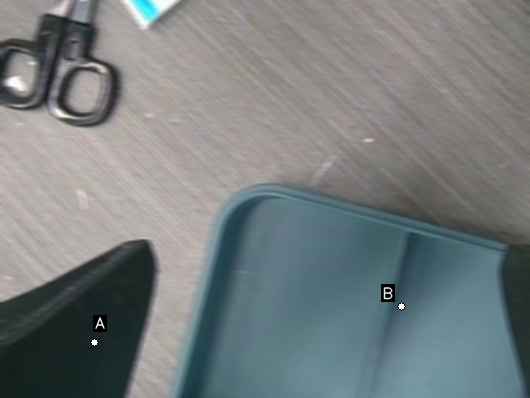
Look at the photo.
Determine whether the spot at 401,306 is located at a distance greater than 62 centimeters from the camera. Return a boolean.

false

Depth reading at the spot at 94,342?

12.0 centimeters

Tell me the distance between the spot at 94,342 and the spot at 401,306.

17.9 centimeters

